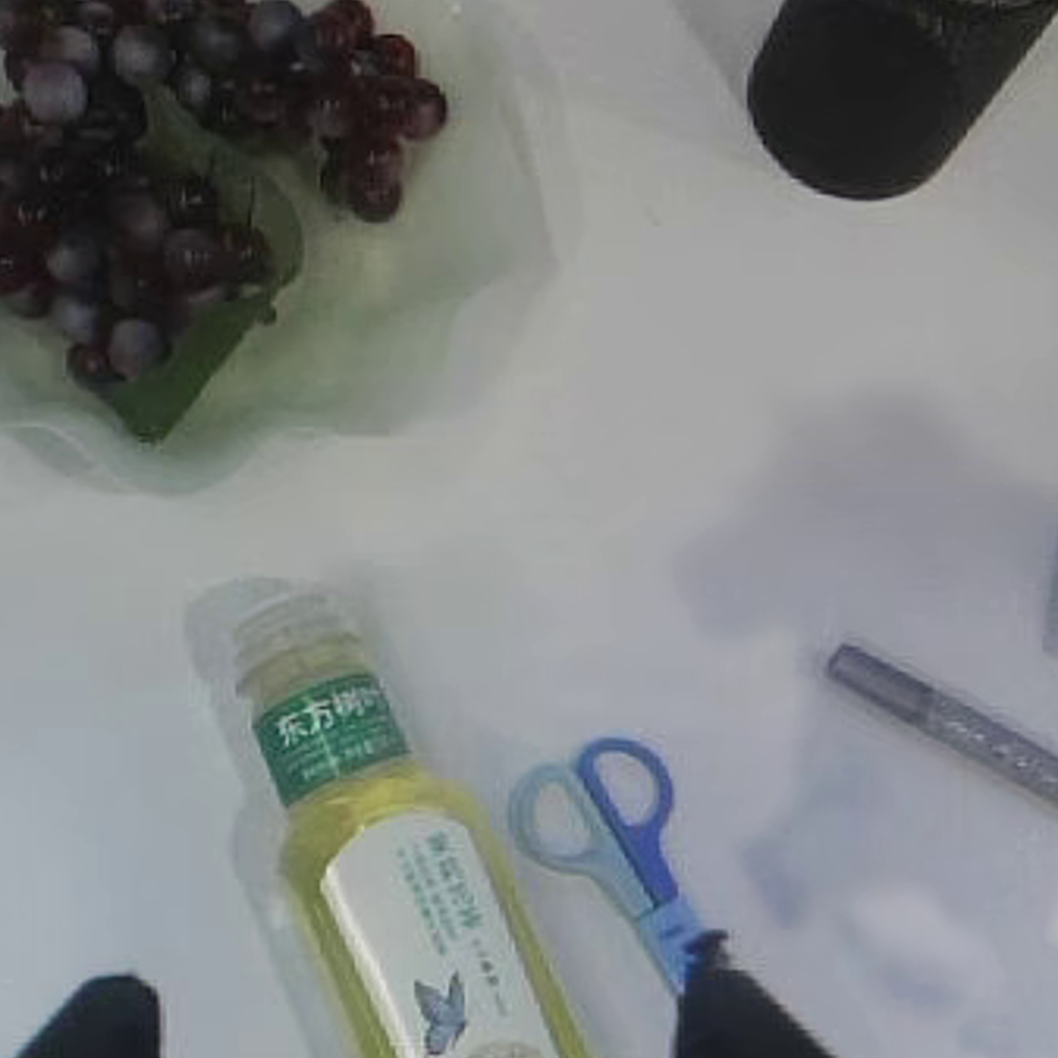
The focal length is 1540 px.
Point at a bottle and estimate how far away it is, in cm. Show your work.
Location: (394, 868)
Opposite edges: (328, 978), (519, 897)
Apparent size = √((519 - 328)² + (978 - 897)²) = 207 px
True size ≈ 5.7 cm
Distance from the camera = focal length × true size / apparent size = 1540 × 5.7 / 207 = 42.4 cm
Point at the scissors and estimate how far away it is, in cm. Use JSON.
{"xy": [623, 852], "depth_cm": 48.7}
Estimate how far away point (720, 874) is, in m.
0.494
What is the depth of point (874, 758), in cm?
50.9
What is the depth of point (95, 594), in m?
0.498
